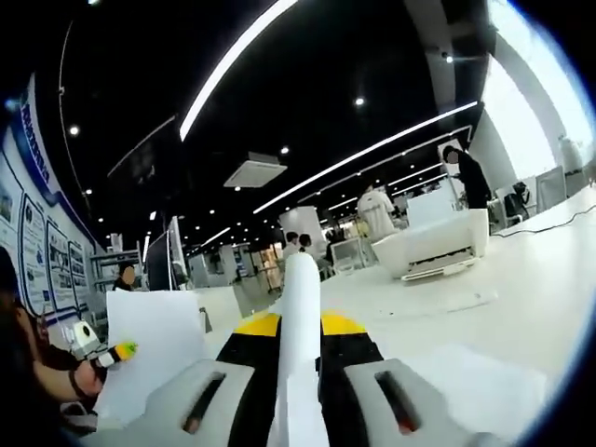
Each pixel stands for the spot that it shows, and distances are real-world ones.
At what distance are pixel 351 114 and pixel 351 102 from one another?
0.984 feet

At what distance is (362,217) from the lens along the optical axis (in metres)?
2.625

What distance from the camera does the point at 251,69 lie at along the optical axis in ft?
5.445

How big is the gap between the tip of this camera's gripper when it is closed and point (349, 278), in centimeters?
82.0

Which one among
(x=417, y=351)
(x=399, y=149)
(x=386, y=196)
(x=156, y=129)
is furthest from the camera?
(x=399, y=149)

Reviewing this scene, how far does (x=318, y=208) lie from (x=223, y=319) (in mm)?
4240

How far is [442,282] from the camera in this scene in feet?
1.336

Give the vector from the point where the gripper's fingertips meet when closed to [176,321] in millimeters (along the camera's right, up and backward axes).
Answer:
(-228, -115, -142)

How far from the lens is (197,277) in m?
3.561

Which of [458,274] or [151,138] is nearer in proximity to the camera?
[458,274]

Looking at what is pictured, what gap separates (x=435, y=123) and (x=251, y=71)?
411.6cm

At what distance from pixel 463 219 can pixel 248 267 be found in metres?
5.059

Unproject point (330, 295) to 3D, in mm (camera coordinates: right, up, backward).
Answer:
(121, -265, -709)

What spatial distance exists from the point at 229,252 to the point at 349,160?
386.3 centimetres

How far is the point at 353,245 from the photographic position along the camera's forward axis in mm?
2693

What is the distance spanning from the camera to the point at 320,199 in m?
5.558

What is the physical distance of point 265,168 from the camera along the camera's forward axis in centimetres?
332.5

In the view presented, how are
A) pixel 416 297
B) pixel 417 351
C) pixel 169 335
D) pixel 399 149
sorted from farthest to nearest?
pixel 399 149
pixel 416 297
pixel 169 335
pixel 417 351

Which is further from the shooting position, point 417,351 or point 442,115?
point 442,115

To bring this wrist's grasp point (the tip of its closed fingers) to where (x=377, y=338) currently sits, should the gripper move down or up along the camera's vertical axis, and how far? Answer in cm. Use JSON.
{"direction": "down", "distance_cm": 14.9}

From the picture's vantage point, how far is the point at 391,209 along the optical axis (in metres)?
2.543

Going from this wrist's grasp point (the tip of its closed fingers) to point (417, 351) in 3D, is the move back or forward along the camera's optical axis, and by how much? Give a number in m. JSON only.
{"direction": "forward", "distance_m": 0.078}

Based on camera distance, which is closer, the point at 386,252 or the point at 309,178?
the point at 386,252

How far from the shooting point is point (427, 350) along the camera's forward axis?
195mm

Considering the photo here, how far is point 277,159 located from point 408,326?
11.799ft

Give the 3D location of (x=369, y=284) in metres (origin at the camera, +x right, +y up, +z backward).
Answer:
(0.267, -0.221, -0.685)

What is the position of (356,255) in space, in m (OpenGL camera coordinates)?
(0.819, -0.419, -2.684)
